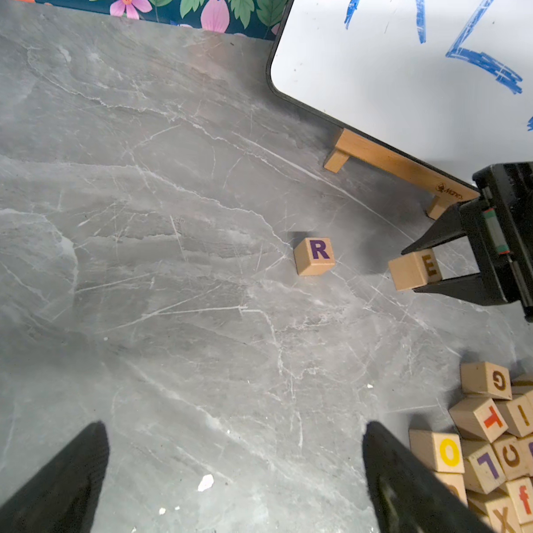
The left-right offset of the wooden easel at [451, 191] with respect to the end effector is 0.26 meters to the right.
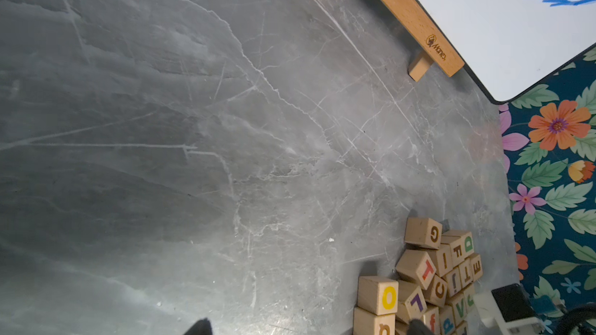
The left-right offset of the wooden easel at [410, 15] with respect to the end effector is 0.10 meters to the right.
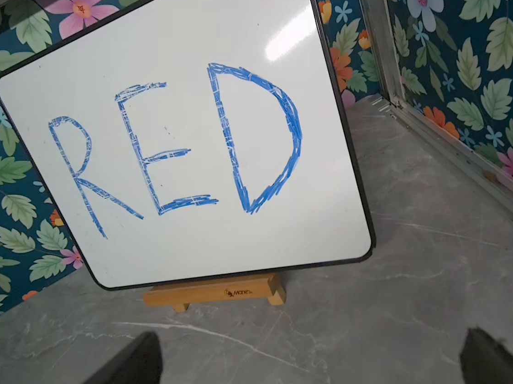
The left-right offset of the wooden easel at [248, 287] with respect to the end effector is 0.06 meters to the left.
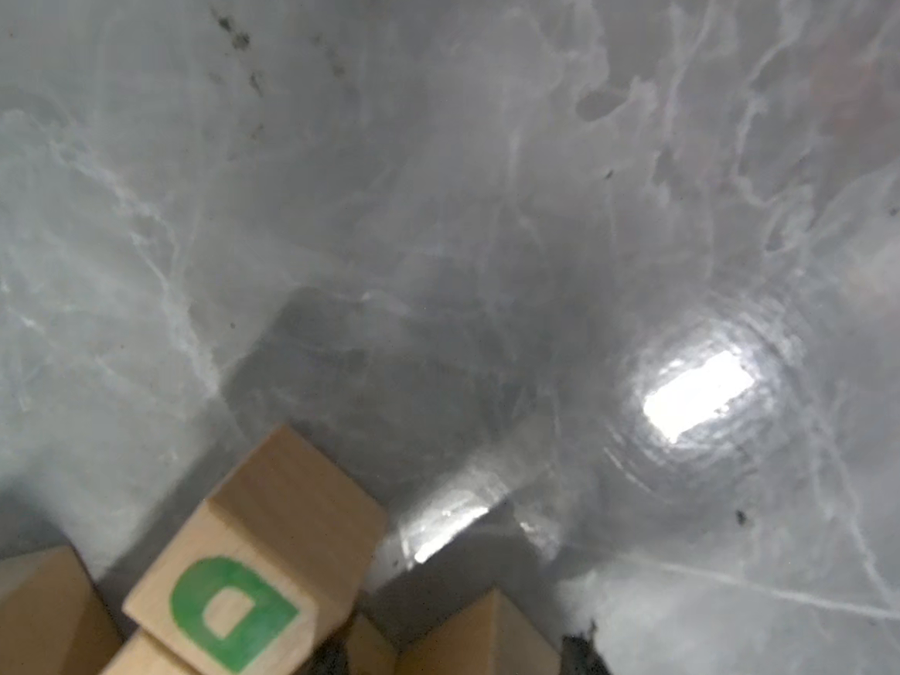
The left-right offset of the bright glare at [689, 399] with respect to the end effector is 0.05 meters to the right.
